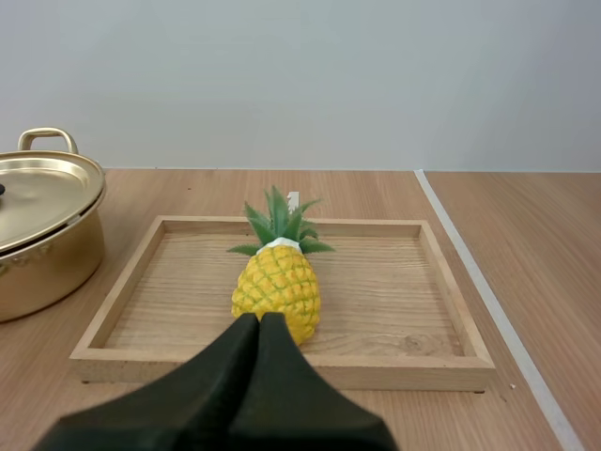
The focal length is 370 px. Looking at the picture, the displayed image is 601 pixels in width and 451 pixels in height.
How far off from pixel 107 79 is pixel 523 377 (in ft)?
1.63

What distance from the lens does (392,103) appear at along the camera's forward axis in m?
0.44

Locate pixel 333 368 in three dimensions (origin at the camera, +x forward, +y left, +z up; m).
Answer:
(0.223, -0.019, -0.086)

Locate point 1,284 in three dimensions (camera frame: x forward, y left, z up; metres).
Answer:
(0.246, 0.206, -0.038)

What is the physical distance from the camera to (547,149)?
47.2 centimetres

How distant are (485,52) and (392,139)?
13.7 cm

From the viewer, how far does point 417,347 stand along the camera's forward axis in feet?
0.82

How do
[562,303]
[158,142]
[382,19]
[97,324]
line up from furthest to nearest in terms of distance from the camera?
1. [158,142]
2. [382,19]
3. [562,303]
4. [97,324]

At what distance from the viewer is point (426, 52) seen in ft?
1.32

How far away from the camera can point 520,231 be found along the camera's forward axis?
37.8 cm

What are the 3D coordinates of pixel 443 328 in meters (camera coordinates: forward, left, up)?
(0.264, -0.103, -0.072)

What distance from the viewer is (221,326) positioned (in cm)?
26.4

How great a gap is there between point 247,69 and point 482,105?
11.19 inches

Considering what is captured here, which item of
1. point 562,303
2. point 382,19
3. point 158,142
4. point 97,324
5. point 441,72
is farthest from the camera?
point 158,142

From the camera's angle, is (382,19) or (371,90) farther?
(371,90)

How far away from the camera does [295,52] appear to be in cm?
40.2

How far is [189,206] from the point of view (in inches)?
16.35

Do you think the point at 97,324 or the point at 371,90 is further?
the point at 371,90

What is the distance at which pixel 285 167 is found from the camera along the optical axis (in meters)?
0.49

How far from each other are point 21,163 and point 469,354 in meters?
0.41

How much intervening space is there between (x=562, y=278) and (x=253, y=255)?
274mm

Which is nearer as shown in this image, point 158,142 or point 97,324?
point 97,324

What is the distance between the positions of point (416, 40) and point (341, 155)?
6.15 inches
